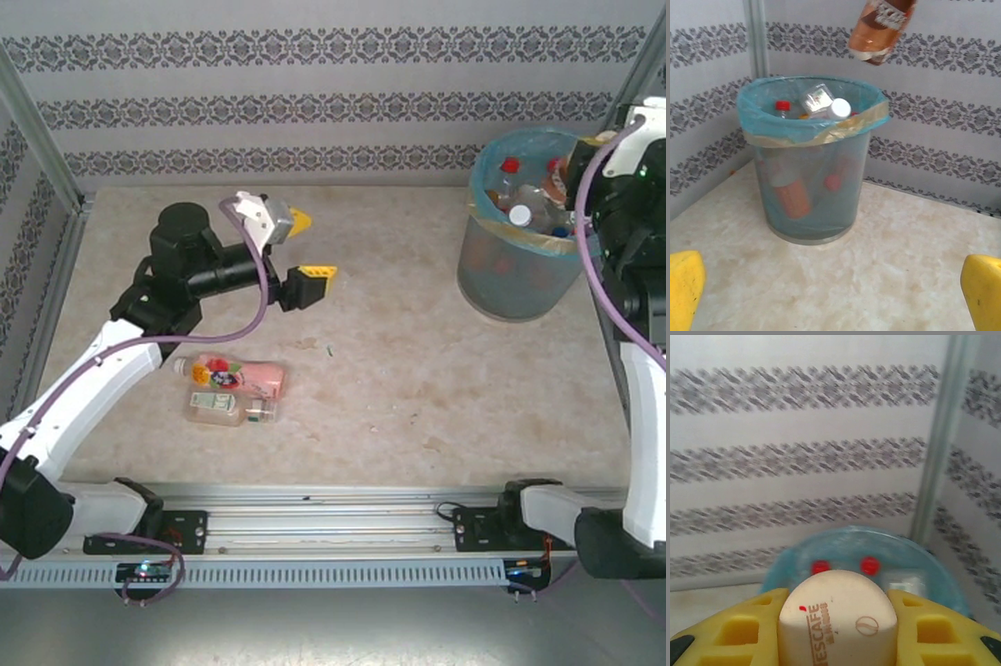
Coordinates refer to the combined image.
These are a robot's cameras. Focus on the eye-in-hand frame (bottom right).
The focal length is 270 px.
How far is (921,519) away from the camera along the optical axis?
0.661 meters

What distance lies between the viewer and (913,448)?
0.571m

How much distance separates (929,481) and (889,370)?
250 millimetres

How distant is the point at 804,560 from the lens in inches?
16.85

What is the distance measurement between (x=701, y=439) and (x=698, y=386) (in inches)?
3.65

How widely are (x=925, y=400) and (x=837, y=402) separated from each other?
0.170 metres

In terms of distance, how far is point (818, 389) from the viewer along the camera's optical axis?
48.1 centimetres

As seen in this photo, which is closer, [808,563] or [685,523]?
[808,563]

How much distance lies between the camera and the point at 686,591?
68.5 cm

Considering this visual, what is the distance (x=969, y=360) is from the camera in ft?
1.476

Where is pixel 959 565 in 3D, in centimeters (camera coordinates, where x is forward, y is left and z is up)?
(54.2, -25.2, -13.2)

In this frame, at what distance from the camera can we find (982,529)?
0.462 meters

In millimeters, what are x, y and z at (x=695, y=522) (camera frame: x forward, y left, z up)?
(597, 308, -48)

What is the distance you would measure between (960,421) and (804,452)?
0.983 ft

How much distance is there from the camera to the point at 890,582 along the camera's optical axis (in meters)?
0.396

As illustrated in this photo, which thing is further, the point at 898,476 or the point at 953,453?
the point at 898,476

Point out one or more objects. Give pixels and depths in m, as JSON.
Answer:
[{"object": "bin", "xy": [858, 552], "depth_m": 0.463}]

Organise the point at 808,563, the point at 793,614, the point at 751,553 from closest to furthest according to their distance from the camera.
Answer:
the point at 793,614, the point at 808,563, the point at 751,553
